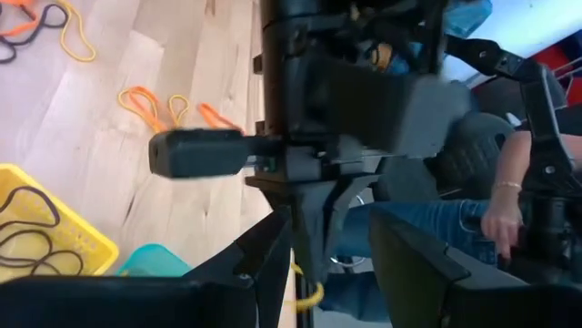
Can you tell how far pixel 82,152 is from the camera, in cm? 31.4 cm
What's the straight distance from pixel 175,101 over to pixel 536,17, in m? 3.426 m
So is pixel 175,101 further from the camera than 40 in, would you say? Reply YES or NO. NO
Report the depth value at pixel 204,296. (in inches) 1.5 in
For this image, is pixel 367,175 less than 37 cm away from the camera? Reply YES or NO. YES
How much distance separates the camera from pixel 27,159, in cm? 28.1 cm
